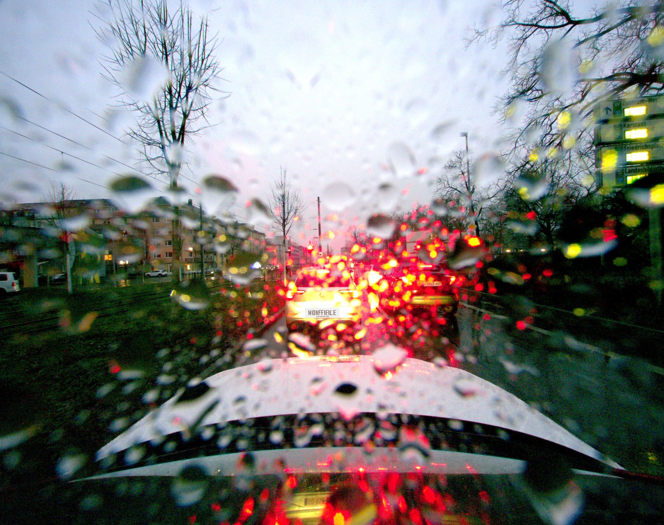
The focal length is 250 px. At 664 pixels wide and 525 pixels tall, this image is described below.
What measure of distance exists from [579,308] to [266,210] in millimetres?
14007

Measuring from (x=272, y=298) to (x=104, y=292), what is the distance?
1449 centimetres

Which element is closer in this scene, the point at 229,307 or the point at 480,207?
the point at 229,307

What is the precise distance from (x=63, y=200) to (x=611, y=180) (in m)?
24.9

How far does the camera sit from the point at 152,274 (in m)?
54.2

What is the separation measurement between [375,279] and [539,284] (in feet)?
23.0

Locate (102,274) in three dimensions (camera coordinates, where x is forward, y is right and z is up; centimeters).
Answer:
(3558, -3350, -195)

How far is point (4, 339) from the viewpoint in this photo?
5.42 meters

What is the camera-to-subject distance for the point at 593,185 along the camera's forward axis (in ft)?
21.6

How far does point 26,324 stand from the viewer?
6.91m

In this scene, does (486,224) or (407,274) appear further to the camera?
(486,224)

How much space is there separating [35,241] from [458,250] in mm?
42626

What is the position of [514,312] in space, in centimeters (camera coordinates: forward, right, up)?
(725, 519, -149)

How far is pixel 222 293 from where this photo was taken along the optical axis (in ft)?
42.8

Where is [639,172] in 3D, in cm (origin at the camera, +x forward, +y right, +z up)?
(625, 761, 218)

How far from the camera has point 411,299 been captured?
6721 mm

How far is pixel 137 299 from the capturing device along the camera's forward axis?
12.0 metres

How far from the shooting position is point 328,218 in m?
31.7

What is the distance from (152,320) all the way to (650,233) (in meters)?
32.2

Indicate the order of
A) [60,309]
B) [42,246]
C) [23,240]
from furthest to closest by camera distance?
[42,246] > [23,240] > [60,309]

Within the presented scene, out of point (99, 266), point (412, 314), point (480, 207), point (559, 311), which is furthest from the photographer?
point (99, 266)

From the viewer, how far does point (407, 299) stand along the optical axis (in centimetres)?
674

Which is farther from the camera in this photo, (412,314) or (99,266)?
(99,266)
